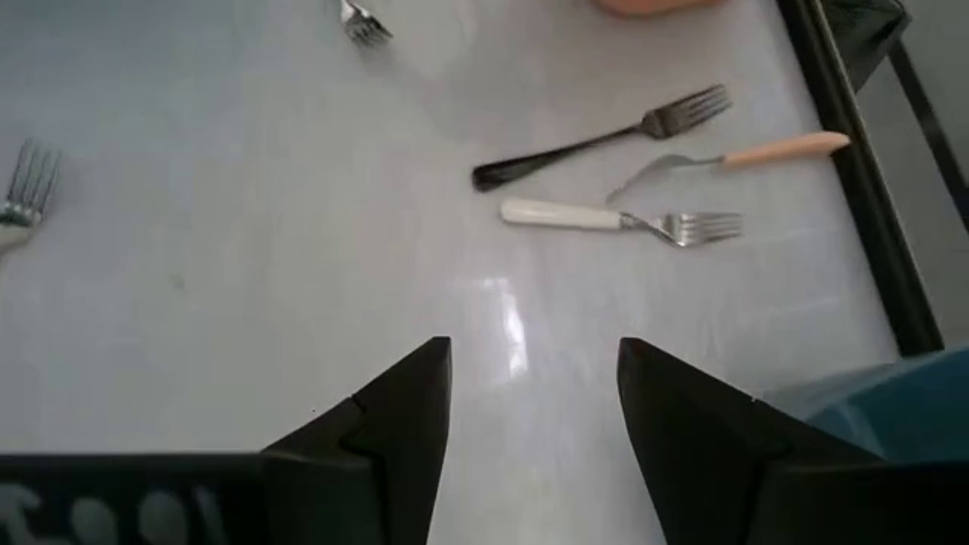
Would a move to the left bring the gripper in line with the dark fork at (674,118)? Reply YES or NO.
NO
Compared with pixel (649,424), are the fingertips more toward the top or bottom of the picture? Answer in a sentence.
The fingertips are closer to the top edge than pixel (649,424).
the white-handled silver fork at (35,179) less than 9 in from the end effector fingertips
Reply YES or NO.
NO
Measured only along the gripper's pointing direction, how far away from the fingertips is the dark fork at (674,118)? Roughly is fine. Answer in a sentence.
The fingertips would draw level with the dark fork at (674,118) after a forward move of 29 cm.
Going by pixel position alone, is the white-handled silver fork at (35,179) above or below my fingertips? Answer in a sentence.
In the picture, the white-handled silver fork at (35,179) is above the fingertips.
